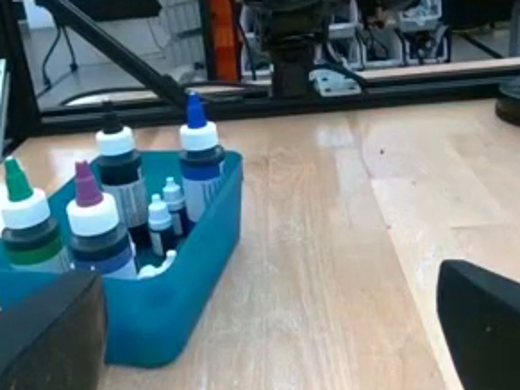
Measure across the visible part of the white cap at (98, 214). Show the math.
Physical size ≈ 2.7 cm
Opposite edges: (70, 221), (117, 210)
Size in the image = sqrt((117 - 70)^2 + (221 - 210)^2) = 48 px
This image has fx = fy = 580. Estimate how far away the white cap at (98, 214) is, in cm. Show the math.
Depth = focal length * physical size / size in the image = 580 * 2.7 / 48 = 32.6 cm
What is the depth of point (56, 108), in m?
0.836
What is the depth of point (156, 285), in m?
0.315
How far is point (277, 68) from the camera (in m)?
0.726
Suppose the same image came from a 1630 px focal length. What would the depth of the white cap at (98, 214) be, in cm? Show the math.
Depth = focal length * physical size / size in the image = 1630 * 2.7 / 48 = 91.7 cm
